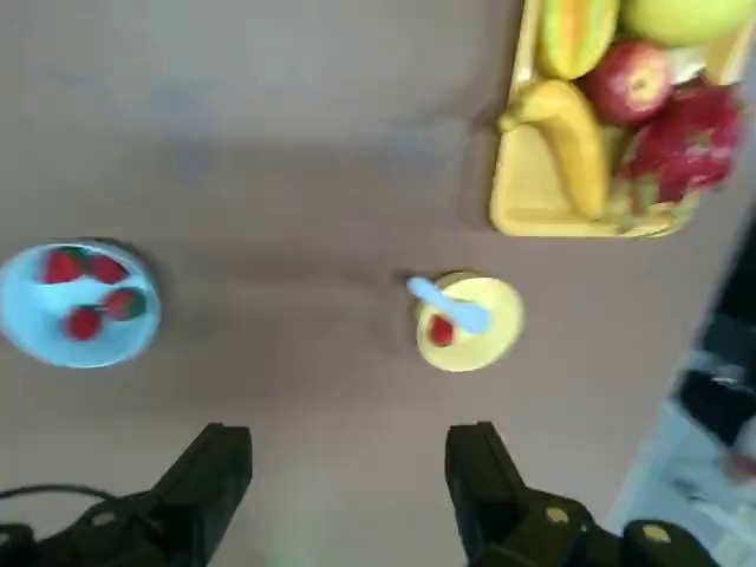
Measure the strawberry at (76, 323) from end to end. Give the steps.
Physical size: about 3.1 cm
Endpoints: (64, 323), (100, 323)
Size in the image = 100 - 64 = 36 px
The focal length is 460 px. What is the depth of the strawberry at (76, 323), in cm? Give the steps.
Distance from the camera = focal length * physical size / size in the image = 460 * 3.1 / 36 = 39.6 cm
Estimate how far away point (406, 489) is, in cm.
65.2
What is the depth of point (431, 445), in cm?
62.9
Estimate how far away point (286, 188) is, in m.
0.44
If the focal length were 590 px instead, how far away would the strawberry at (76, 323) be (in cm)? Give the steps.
Distance from the camera = focal length * physical size / size in the image = 590 * 3.1 / 36 = 50.8 cm
